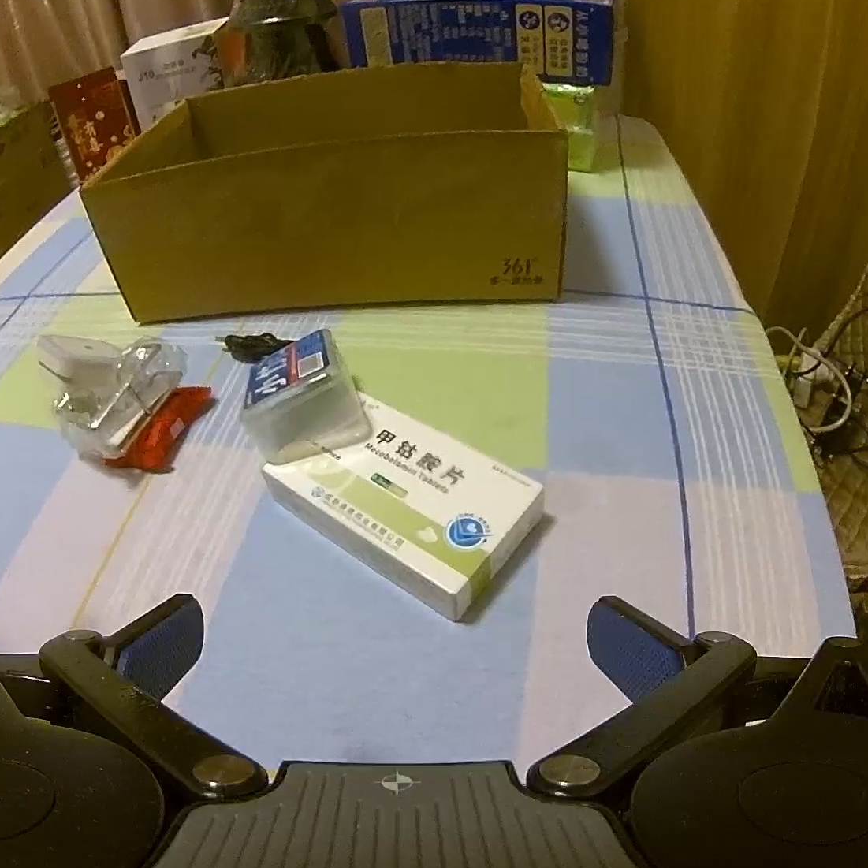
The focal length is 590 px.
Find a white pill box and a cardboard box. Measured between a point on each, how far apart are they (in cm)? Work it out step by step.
White pill box: at (426, 509), depth ≈ 26.1 cm
Cardboard box: at (421, 181), depth ≈ 32.9 cm
Gap across the image ≈ 18.8 cm
Depth gap = 32.9 − 26.1 = 6.8 cm
Distance = √(gap across the image² + depth gap²) = √(18.8² + 6.8²) = 20.0 cm
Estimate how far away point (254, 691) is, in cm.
23.4
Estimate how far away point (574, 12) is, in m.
0.414
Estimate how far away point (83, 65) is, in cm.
128.4
